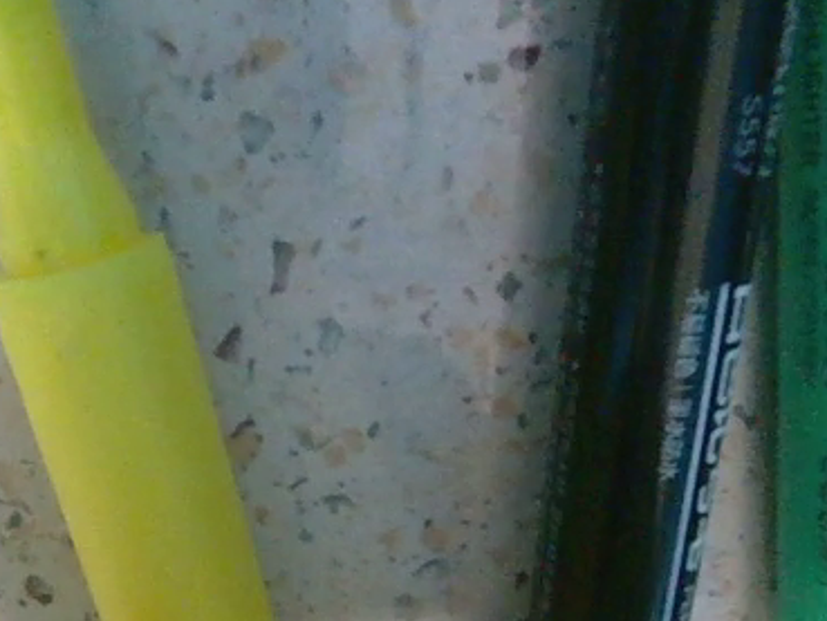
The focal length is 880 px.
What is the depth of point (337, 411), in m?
0.085
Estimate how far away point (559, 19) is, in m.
0.076
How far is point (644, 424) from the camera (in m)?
0.075
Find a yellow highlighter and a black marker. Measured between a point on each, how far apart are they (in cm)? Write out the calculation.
Yellow highlighter: at (88, 303), depth ≈ 6.6 cm
Black marker: at (695, 34), depth ≈ 6.5 cm
Offset across the image ≈ 5.0 cm
Depth offset = 6.6 - 6.5 = 0.1 cm
Total distance = sqrt(offset across the image^2 + depth offset^2) = sqrt(5.0^2 + 0.1^2) = 5.0 cm
